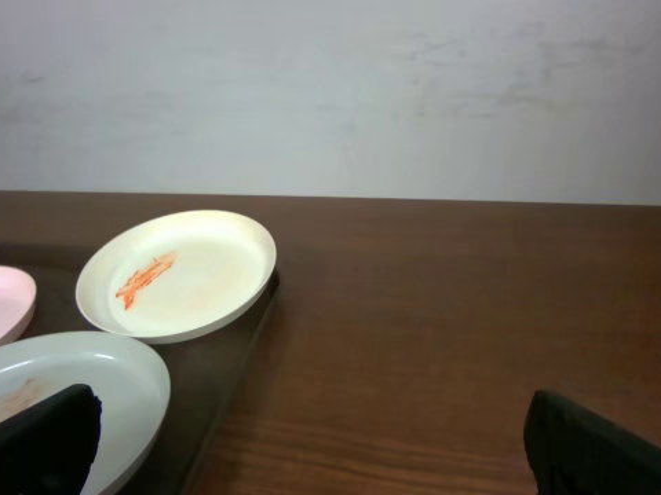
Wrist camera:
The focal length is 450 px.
Prompt: How distant is pixel (131, 428) from pixel (570, 234)?
1: 48 cm 2: 25 cm
Response: 1

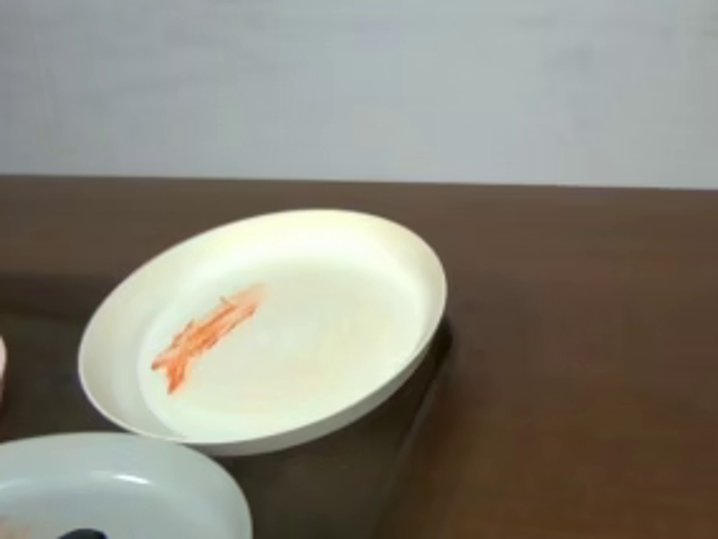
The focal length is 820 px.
Prompt: How distant is pixel (372, 456) from pixel (696, 49)?
1: 22 cm 2: 58 cm 3: 36 cm 4: 14 cm
Response: 3

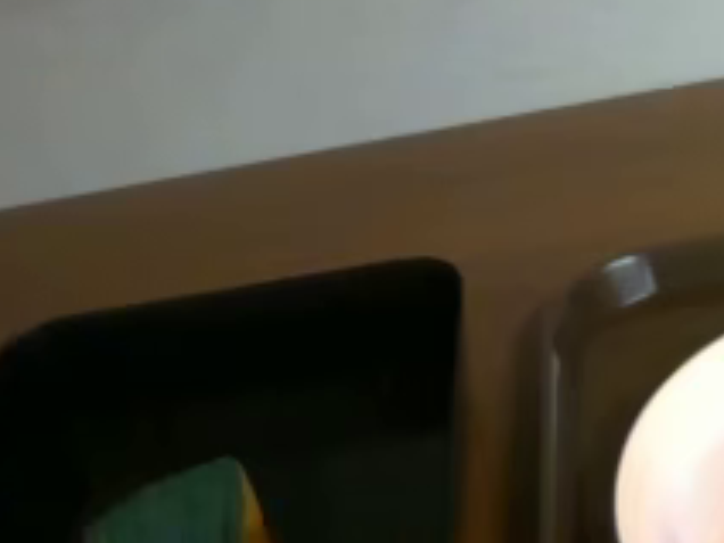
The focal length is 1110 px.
Prompt: How distant is pixel (196, 5) from pixel (32, 39)?
1: 5 cm 2: 22 cm 3: 2 cm 4: 10 cm
Response: 4

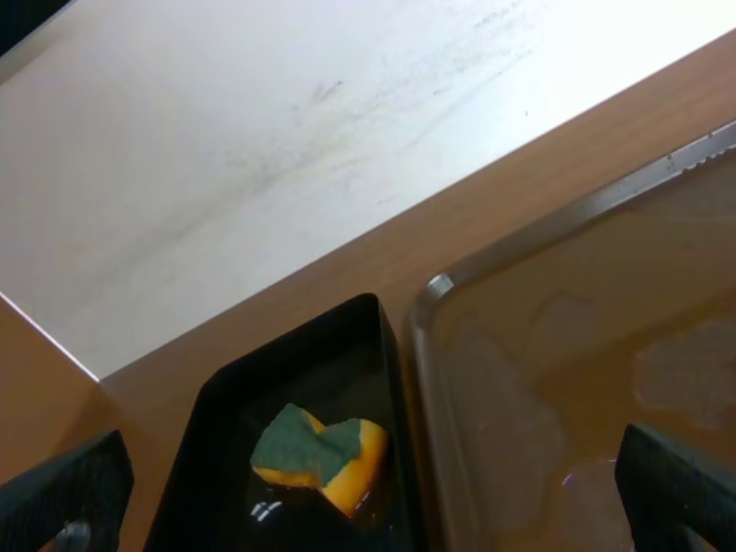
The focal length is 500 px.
Prompt: How distant is pixel (538, 32) from pixel (540, 502)?
1: 90 cm 2: 48 cm 3: 26 cm
Response: 2

